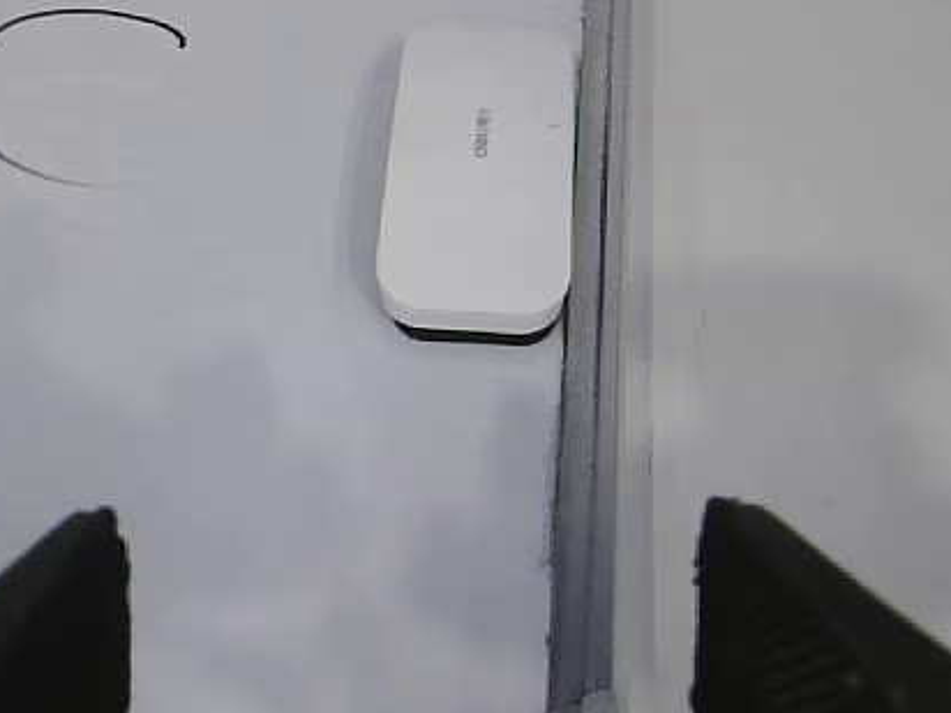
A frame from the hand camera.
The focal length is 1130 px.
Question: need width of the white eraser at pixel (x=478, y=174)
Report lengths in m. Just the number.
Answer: 0.064

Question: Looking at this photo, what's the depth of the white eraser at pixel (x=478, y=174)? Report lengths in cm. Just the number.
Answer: 38.3

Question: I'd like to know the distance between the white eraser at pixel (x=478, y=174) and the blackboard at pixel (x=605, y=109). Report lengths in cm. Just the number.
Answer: 7.5

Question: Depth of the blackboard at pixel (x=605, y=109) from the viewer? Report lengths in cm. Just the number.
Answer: 42.9

